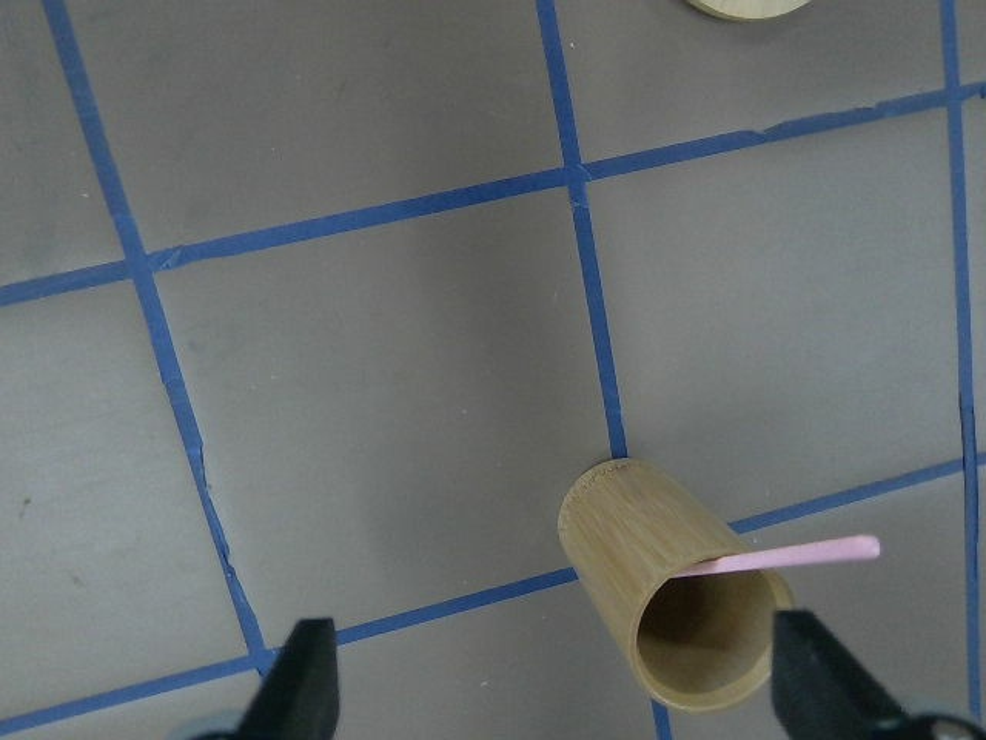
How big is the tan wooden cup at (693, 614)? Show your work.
True size ≈ 14.3 cm
Endpoints: (571, 492), (761, 682)
Size in pixels = √((761 - 571)² + (682 - 492)²) = 269 px
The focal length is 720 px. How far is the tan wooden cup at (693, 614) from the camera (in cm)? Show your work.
Depth = focal length × true size / size in pixels = 720 × 14.3 / 269 = 38.3 cm
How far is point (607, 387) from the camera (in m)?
0.430
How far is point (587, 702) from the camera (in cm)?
47.5
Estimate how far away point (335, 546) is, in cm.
42.4
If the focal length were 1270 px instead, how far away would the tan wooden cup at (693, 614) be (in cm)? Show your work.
Depth = focal length × true size / size in pixels = 1270 × 14.3 / 269 = 67.5 cm
